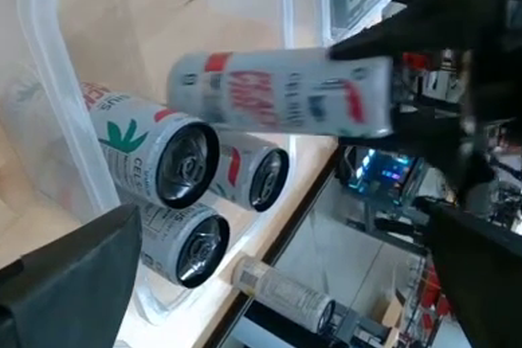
Query: If a reach ended at the pale soda can at (283,90) instead of the far-edge can at (159,143), which way must the arm go to fix it, right or left?
a: right
b: left
Result: b
Query: Does the far-edge can at (159,143) sit sideways between the pale soda can at (283,90) and the image's left edge?
a: yes
b: no
Result: a
Query: Trimming the picture strip by strip from its bottom, does the pale soda can at (283,90) survive longer than the far-edge can at (159,143)?
a: no
b: yes
Result: b
